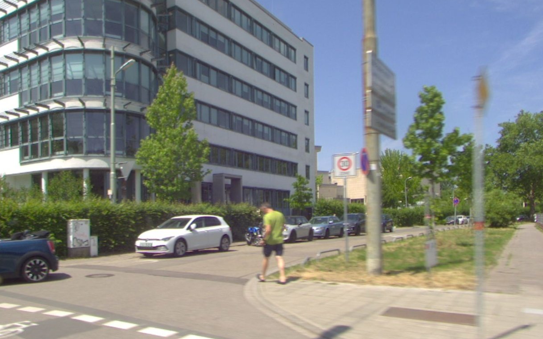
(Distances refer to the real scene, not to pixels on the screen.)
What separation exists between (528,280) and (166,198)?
659 inches

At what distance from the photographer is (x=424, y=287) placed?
855 cm

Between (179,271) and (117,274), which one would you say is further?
(179,271)

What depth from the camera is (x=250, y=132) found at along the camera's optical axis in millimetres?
42094

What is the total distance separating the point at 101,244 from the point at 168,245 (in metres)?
3.16

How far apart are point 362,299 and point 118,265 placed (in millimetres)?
8304

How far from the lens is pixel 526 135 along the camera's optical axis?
80.5 metres

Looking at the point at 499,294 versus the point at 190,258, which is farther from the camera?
the point at 190,258

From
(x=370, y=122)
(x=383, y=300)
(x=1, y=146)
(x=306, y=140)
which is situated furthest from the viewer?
(x=306, y=140)

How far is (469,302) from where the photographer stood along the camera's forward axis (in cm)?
742

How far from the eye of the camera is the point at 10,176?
25387mm

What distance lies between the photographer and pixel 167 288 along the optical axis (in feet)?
28.8

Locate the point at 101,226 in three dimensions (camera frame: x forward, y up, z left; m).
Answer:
(15.95, -2.05, 6.47)

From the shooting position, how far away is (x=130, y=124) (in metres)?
24.5

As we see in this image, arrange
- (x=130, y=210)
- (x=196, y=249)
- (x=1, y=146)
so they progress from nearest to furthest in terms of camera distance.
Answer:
(x=196, y=249) < (x=130, y=210) < (x=1, y=146)

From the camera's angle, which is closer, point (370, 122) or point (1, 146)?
point (370, 122)

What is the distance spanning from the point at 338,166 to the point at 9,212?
10855 millimetres

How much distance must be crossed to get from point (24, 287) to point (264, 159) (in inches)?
1382

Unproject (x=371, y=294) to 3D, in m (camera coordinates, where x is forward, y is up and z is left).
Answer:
(8.15, -2.21, -1.80)

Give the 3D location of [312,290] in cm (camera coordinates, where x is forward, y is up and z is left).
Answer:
(854, -228, -78)

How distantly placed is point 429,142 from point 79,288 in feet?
44.4

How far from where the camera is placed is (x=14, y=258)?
918 cm

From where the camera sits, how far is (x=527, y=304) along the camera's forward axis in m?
7.19
